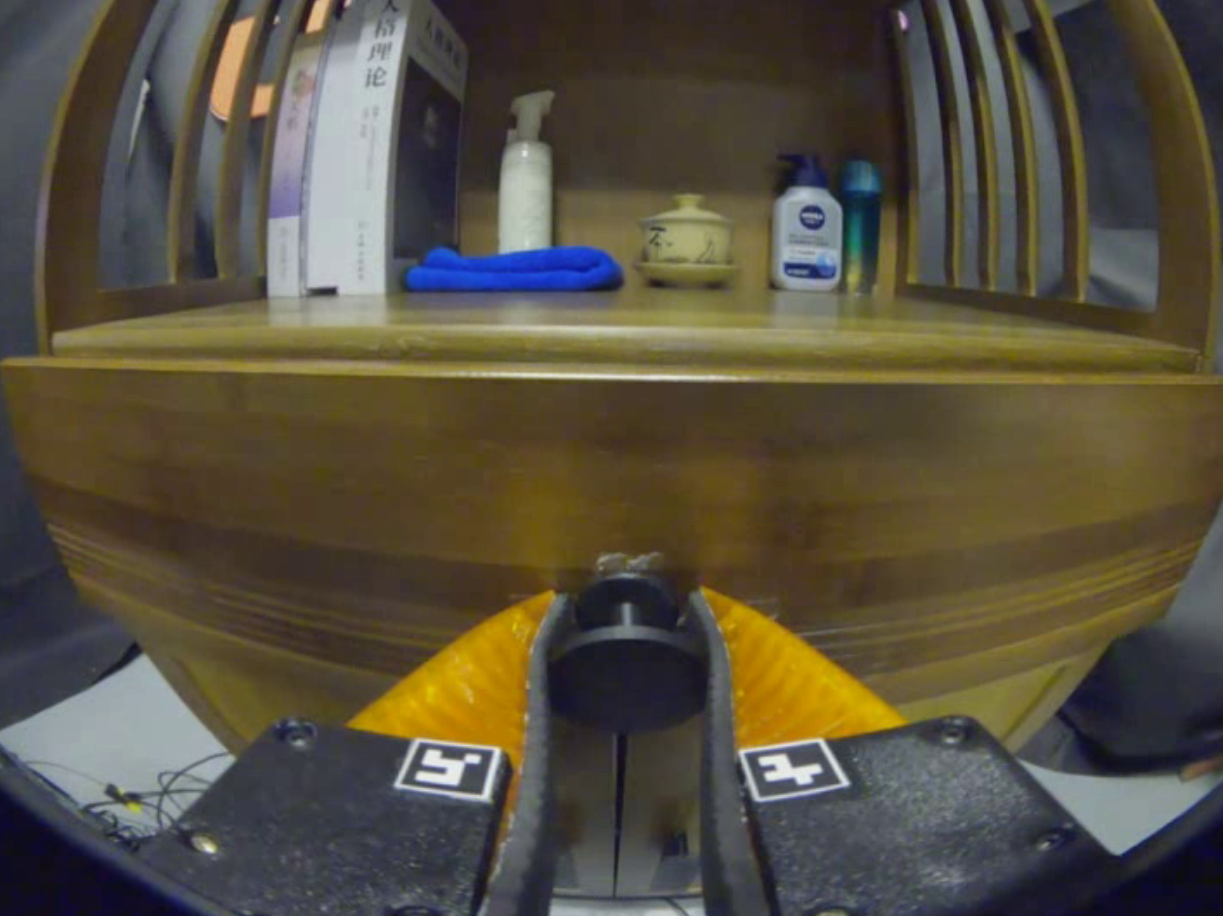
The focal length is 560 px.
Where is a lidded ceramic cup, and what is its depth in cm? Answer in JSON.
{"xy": [686, 238], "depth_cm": 42.2}
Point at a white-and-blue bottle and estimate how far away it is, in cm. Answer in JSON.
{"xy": [808, 229], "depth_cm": 45.9}
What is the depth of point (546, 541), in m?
0.145
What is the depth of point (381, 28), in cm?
28.8
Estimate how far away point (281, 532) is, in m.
0.144
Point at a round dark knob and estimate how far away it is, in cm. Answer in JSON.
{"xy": [624, 651], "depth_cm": 10.4}
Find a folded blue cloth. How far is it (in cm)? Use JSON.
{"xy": [515, 269], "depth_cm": 35.3}
